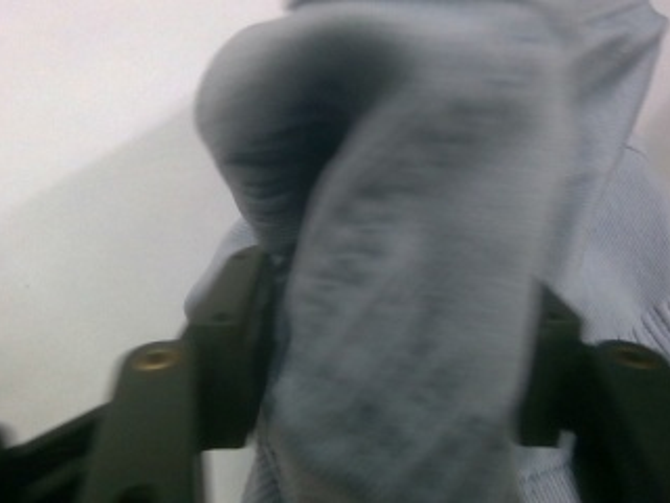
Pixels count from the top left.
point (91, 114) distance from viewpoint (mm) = 219
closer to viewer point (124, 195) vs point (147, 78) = point (124, 195)
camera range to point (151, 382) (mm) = 63
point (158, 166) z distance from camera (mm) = 211
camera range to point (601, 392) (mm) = 64
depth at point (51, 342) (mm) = 168
